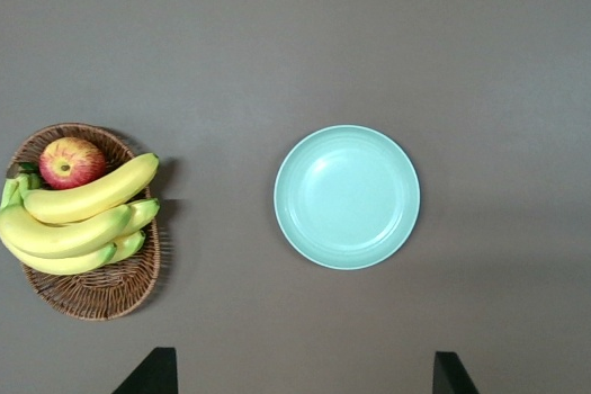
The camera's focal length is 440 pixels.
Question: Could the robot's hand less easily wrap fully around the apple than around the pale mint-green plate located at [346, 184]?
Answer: No.

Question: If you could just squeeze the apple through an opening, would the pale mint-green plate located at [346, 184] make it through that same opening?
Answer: No.

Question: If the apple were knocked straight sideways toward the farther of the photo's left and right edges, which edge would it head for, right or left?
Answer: Right.

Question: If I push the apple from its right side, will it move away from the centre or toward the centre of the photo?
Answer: Away from the centre.

